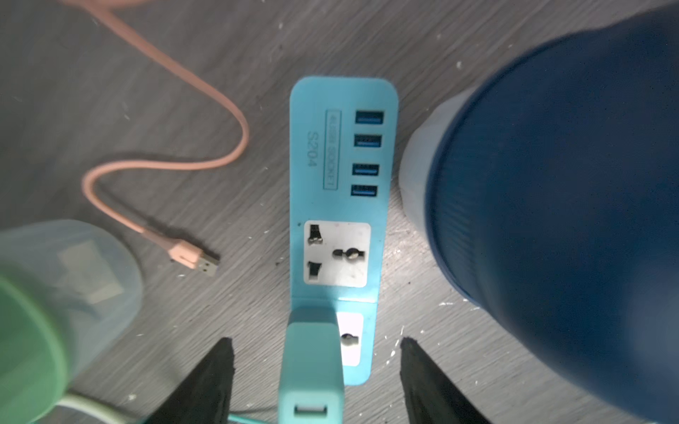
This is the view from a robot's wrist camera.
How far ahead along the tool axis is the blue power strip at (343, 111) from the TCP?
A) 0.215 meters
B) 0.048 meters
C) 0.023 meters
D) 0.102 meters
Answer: B) 0.048 meters
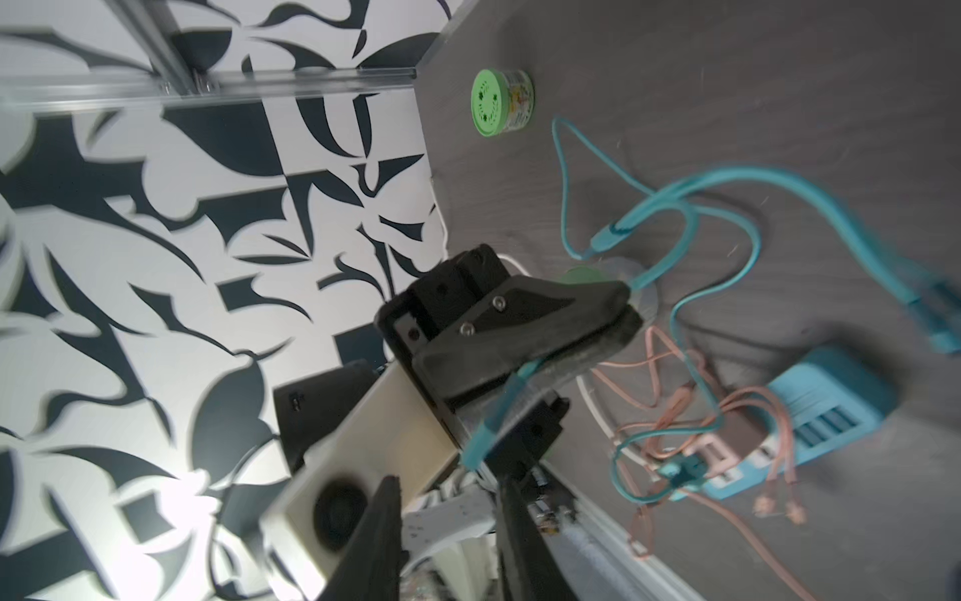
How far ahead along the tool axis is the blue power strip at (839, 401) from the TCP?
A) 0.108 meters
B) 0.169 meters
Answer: A) 0.108 meters
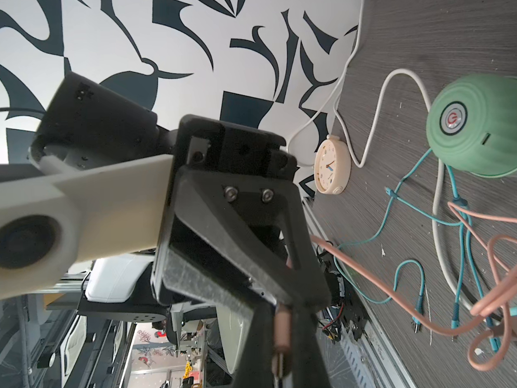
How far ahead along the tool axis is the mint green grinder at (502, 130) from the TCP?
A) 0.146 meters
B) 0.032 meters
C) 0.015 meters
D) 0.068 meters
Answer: A) 0.146 meters
